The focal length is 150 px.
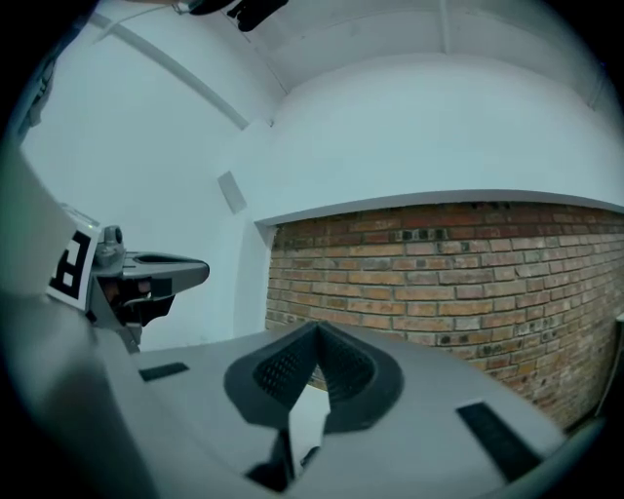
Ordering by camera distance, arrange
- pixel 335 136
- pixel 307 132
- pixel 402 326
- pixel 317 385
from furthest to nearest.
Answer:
pixel 307 132 → pixel 335 136 → pixel 317 385 → pixel 402 326

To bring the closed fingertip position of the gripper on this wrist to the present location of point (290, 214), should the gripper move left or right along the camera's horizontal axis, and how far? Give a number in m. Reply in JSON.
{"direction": "left", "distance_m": 0.115}

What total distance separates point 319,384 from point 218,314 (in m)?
0.639

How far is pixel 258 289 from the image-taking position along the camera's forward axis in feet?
2.641

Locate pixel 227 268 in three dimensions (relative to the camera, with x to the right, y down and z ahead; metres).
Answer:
(-0.481, 0.108, 0.739)

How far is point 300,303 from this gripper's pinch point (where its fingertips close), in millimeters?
655

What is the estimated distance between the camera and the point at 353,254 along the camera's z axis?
65.4 centimetres

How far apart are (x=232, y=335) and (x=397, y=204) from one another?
971 mm

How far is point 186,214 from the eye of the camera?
60.0 cm

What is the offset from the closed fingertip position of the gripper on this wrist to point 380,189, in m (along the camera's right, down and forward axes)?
(0.253, -0.275, 0.394)

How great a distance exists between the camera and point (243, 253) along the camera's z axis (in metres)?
0.739

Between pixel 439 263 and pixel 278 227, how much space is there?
86.8 cm

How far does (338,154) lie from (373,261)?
20.63 inches

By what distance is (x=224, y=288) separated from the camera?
2.348 ft

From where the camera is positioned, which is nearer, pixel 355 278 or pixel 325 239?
pixel 355 278

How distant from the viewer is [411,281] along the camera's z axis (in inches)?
20.20

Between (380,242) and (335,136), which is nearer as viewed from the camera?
(380,242)

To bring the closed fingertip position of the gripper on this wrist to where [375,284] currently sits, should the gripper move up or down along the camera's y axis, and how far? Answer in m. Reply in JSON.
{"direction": "down", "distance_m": 0.094}

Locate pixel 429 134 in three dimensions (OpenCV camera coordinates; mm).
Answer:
(484, -483, 432)

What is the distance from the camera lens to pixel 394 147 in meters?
0.500

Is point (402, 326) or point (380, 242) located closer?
point (402, 326)

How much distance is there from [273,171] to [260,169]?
0.106m

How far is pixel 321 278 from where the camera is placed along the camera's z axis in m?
0.699

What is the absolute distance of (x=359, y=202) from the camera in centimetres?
55.0

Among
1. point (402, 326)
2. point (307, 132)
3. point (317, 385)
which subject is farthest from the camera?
point (307, 132)

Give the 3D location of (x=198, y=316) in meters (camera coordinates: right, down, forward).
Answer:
(-0.605, 0.350, 0.608)

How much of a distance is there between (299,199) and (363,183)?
297mm
